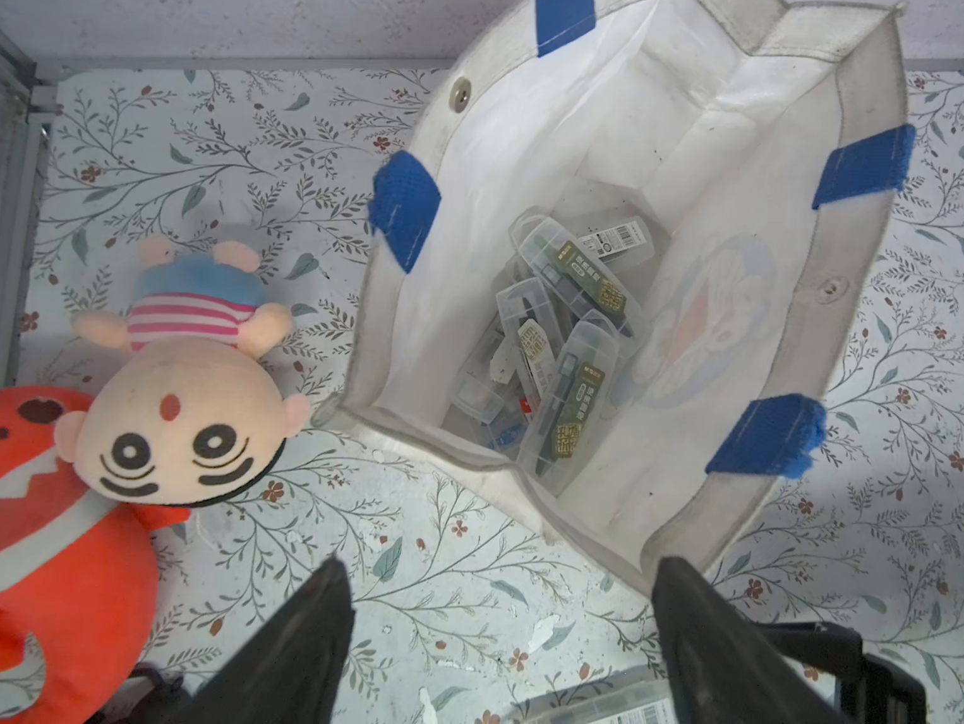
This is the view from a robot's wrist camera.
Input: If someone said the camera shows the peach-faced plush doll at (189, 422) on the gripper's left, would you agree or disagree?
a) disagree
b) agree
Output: b
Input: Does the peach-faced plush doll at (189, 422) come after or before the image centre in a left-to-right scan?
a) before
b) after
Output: a
